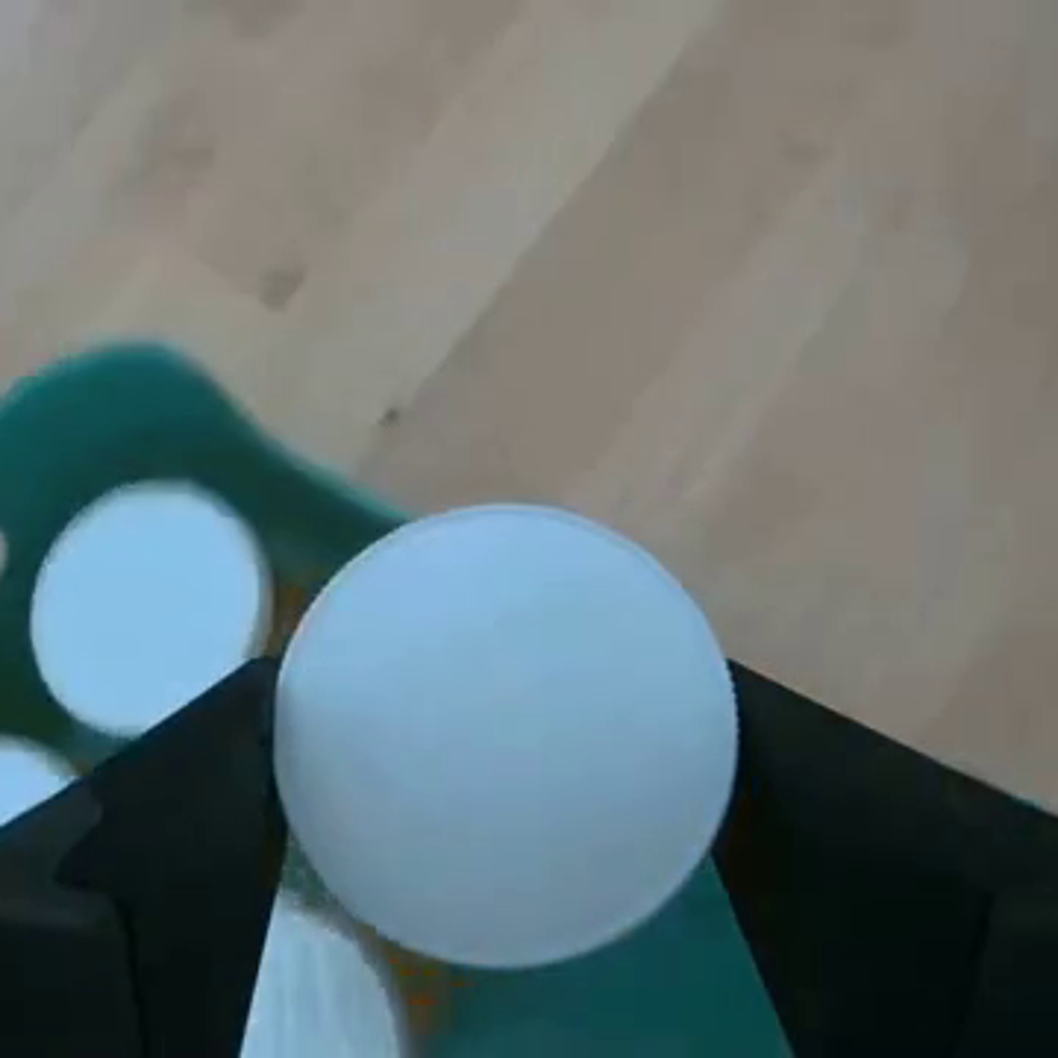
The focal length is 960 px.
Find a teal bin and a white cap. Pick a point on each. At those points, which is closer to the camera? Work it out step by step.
Teal bin: pixel (116, 421), depth ≈ 18.0 cm
White cap: pixel (506, 718), depth ≈ 9.3 cm
Comparison: 9.3 < 18.0
Closer: white cap
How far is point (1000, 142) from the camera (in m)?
0.226
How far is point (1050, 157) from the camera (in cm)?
22.3
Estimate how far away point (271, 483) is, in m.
0.195
